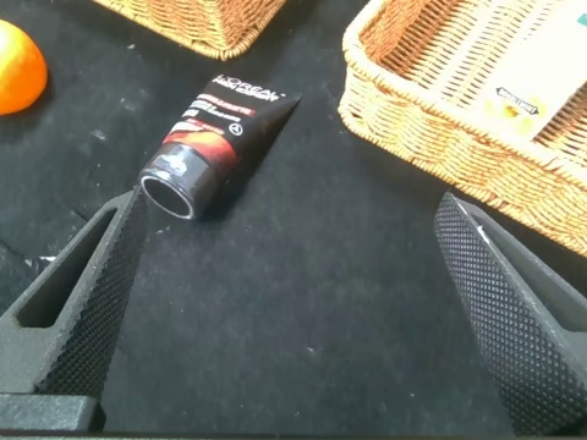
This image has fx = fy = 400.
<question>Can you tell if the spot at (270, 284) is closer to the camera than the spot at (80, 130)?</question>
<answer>Yes.</answer>
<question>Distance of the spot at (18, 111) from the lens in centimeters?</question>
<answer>33 cm.</answer>
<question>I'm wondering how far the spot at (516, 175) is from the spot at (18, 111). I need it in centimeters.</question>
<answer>38 cm.</answer>
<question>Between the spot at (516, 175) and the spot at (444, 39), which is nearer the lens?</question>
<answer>The spot at (516, 175).</answer>
